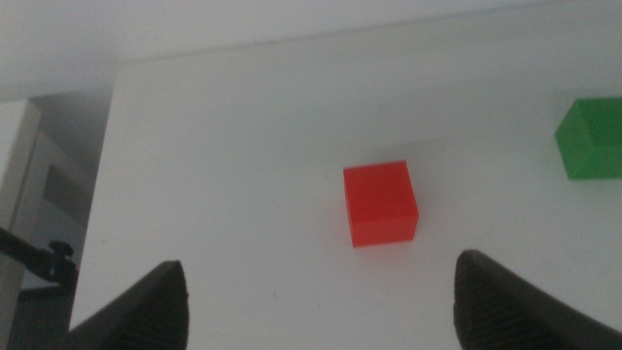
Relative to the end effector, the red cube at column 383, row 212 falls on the right.
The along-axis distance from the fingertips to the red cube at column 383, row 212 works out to 20.0 centimeters.
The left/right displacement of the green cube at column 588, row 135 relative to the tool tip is 21.9 centimeters right.
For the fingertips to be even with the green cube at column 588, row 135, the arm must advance 24.2 centimeters.
